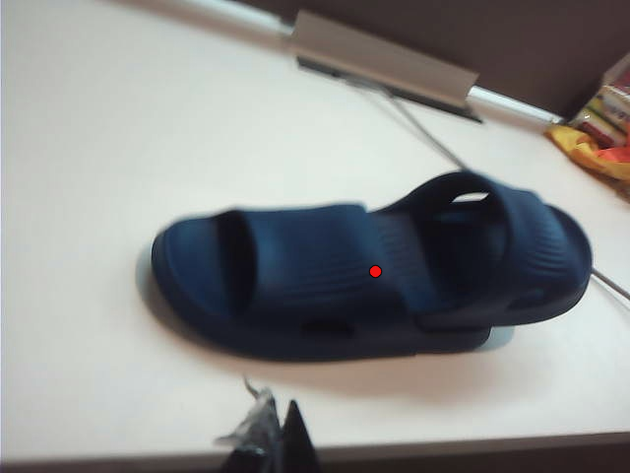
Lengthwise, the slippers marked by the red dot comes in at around 313 mm.
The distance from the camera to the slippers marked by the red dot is 289 mm.
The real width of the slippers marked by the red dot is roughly 110 mm.
